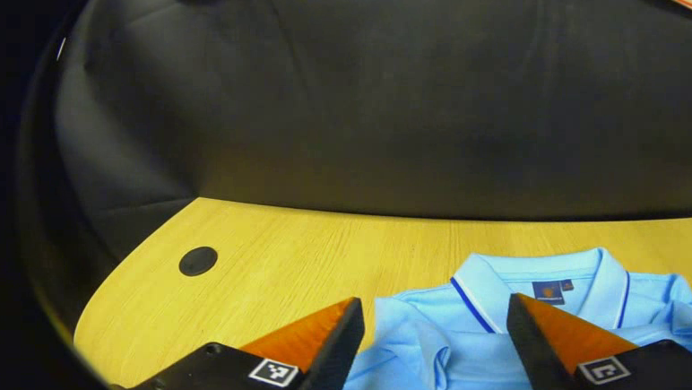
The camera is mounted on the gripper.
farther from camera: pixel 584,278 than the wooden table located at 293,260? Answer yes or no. No.
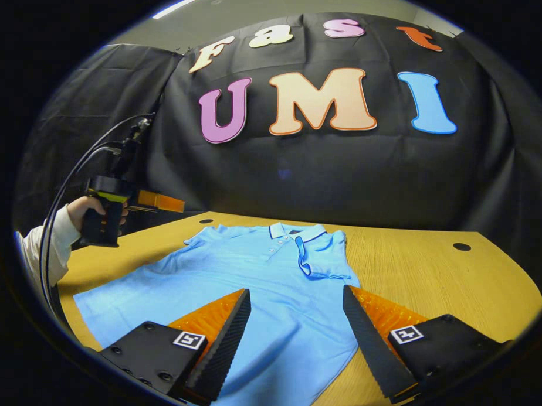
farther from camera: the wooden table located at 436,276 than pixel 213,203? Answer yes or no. No.
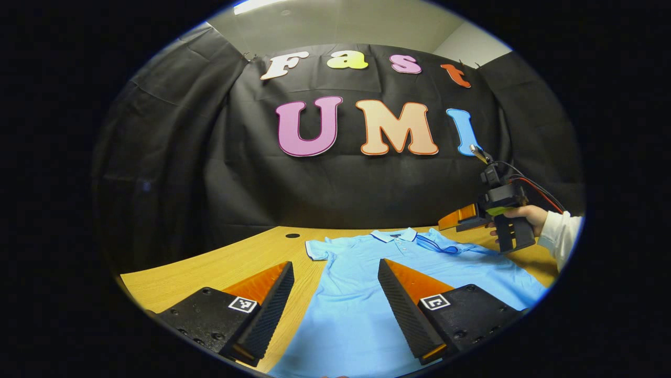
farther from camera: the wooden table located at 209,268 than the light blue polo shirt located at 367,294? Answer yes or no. Yes.
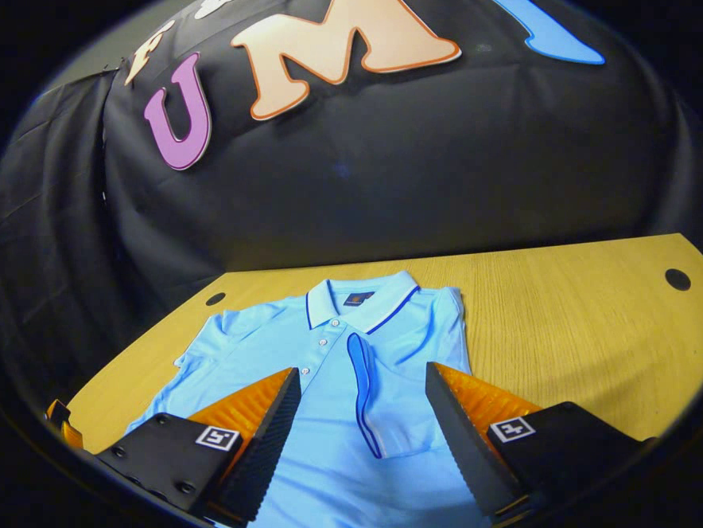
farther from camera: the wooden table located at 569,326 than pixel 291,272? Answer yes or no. No.
